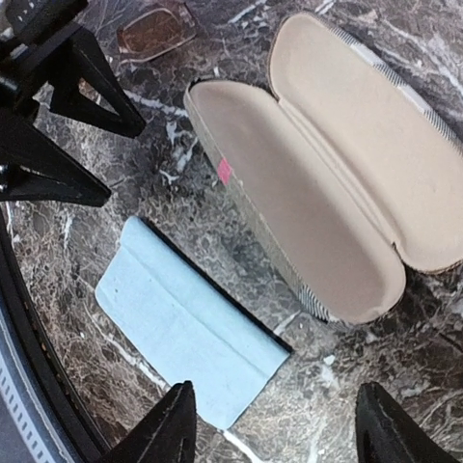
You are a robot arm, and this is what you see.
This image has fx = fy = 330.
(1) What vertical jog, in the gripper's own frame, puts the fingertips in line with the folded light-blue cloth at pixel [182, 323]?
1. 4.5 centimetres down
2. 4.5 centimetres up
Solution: 1.
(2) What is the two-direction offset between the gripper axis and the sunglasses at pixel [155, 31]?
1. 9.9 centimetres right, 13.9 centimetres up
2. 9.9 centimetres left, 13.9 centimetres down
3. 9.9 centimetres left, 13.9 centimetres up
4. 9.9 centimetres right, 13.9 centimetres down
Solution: 3.
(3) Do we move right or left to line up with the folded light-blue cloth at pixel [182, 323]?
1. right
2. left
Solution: 2.
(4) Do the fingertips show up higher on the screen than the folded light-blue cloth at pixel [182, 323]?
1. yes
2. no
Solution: 2.
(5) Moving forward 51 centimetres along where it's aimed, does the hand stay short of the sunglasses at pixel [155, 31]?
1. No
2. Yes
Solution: 1.
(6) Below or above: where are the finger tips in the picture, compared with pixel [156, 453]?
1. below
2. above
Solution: 2.
